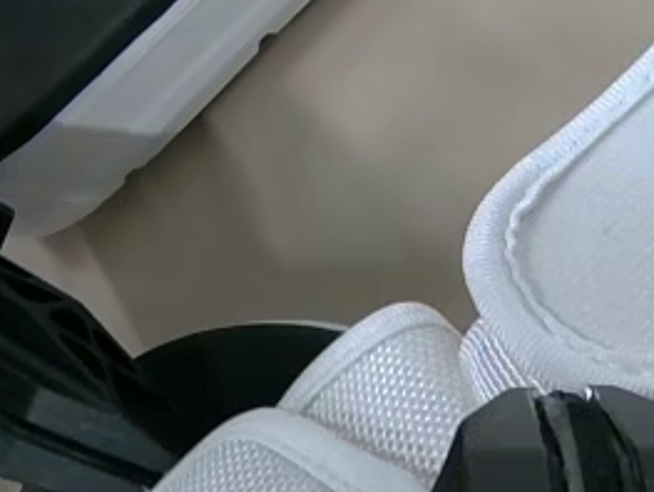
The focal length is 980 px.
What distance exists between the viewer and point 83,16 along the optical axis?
0.782 ft

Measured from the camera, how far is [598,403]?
8.8cm

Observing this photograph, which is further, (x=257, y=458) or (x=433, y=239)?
(x=433, y=239)

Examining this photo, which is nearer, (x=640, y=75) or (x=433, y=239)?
(x=640, y=75)

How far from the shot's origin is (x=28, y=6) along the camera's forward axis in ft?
0.842

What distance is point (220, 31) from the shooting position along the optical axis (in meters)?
0.232

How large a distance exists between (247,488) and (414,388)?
2.4cm

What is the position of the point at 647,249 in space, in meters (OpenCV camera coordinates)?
(0.038, 0.000, 0.111)

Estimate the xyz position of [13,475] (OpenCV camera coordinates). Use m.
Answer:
(-0.053, 0.040, 0.174)

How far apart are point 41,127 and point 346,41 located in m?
0.070

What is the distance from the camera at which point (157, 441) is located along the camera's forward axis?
16.3cm

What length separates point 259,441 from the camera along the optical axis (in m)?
0.127

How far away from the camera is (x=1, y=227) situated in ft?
0.677

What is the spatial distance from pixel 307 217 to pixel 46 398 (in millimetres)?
70

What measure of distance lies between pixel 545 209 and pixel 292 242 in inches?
3.86

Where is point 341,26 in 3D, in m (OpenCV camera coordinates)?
(0.004, -0.050, 0.233)

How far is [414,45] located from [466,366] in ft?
0.370

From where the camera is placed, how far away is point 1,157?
23.2cm

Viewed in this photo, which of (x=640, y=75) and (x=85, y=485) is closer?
(x=640, y=75)

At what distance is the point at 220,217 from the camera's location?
0.229m
